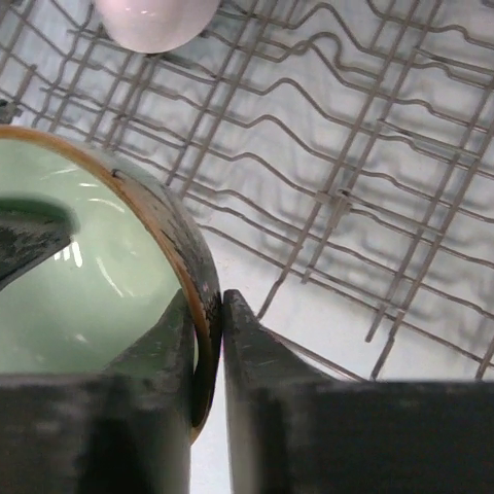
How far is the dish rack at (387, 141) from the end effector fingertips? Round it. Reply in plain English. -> From the end effector fingertips to the dish rack at (387, 141) it is 24 cm.
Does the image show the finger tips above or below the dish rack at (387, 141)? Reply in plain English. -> In the image, the finger tips are below the dish rack at (387, 141).
